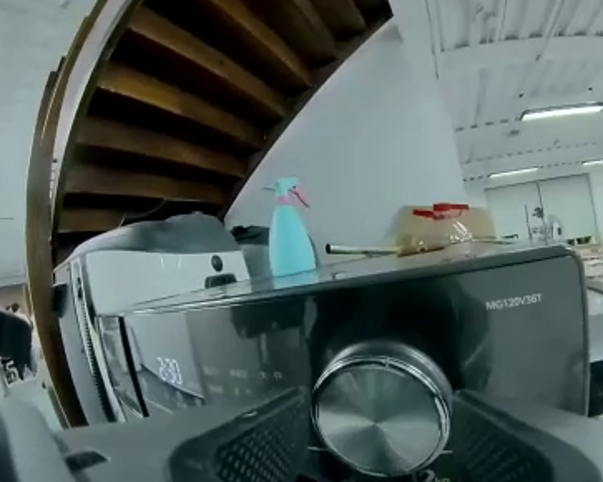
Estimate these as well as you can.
Find the depth of the point at (281, 47). Give it in cm. Tell me briefly.
Its depth is about 143.5cm.

At which pixel can you see the dial, and how far away, in cm? Don't guess: give 'N/A' if it isn't shown.
(381, 411), 7.8cm

What is the distance between the point at (289, 100) and the point at (562, 88), measured point to point, in cm? Tell me briefly.
roughly 353.7cm

